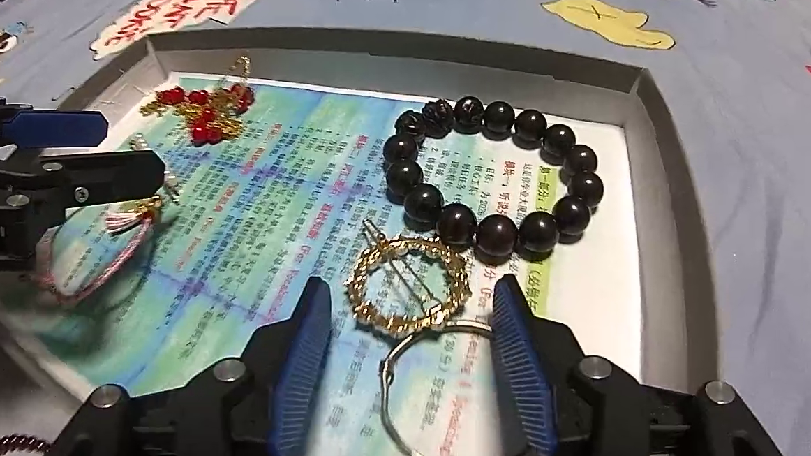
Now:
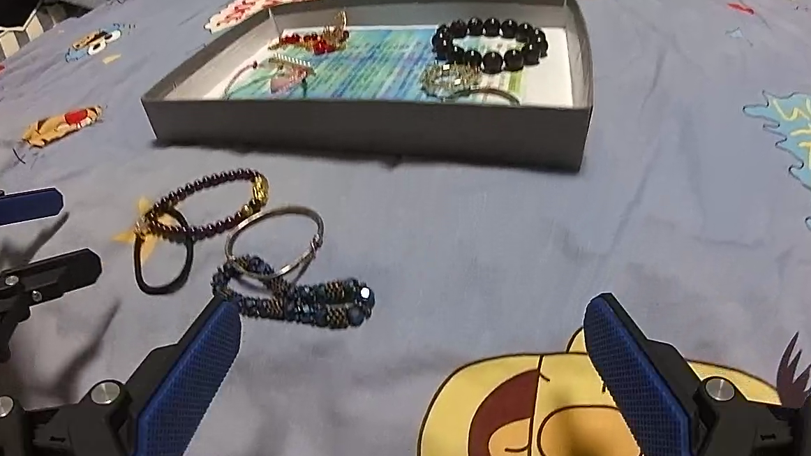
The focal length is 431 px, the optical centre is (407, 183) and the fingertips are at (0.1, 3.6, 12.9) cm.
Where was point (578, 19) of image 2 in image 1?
[668, 139]
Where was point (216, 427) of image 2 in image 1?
out of view
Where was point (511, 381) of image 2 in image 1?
out of view
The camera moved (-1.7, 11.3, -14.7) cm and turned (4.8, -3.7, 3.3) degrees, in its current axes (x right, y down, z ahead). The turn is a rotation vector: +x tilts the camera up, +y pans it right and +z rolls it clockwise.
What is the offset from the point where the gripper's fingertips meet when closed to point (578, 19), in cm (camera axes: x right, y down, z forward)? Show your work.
In image 1: (668, 139)
Lens distortion: too large to triangulate
Depth by eye ≈ 27.4 cm
Right of the camera ≈ 12.2 cm
Down from the camera ≈ -11.6 cm
From the fingertips = (right, down, depth) − fingertips = (12.2, -11.6, 27.4) − (0.1, 3.6, 12.9) = (12.1, -15.2, 14.5) cm
Between the fingers? no
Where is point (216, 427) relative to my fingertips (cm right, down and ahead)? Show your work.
In image 1: out of view, so can't triangulate
Depth by eye ≈ 13.3 cm
Right of the camera ≈ -7.3 cm
Down from the camera ≈ 9.3 cm
From the fingertips = (right, down, depth) − fingertips = (-7.3, 9.3, 13.3) − (0.1, 3.6, 12.9) = (-7.4, 5.7, 0.4) cm
Between the fingers? no
